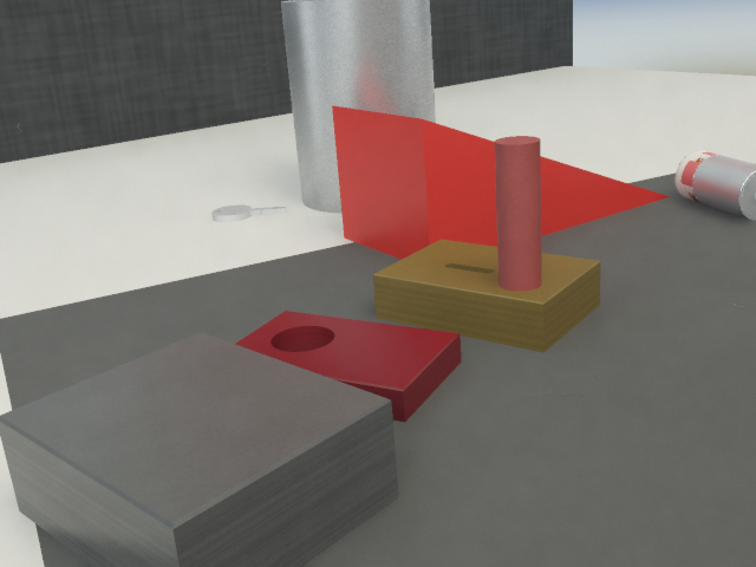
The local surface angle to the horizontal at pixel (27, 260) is 0 degrees.
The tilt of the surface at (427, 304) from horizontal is 90 degrees.
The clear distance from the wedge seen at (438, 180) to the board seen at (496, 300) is 1.3 centimetres.
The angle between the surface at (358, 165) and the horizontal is 90 degrees.
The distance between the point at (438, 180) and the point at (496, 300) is 9.1 centimetres.
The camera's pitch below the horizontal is 20 degrees.
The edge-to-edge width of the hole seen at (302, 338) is 2.2 centimetres.
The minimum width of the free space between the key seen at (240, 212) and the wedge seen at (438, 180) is 6.9 centimetres.
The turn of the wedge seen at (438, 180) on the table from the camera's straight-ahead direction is 57 degrees.
